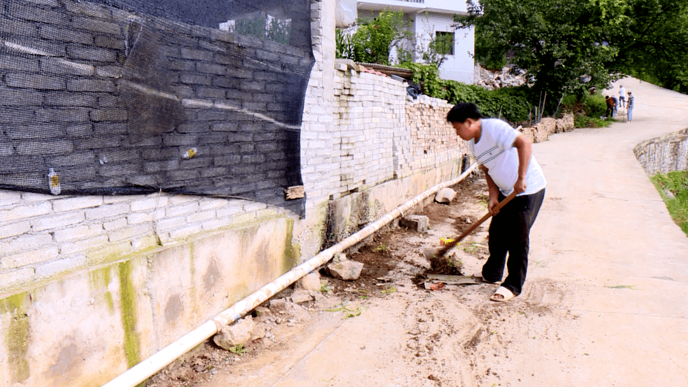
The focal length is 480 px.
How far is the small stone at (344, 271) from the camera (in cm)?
452.0
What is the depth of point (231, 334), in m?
3.234
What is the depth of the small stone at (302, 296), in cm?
402.3
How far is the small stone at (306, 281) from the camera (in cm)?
421.1
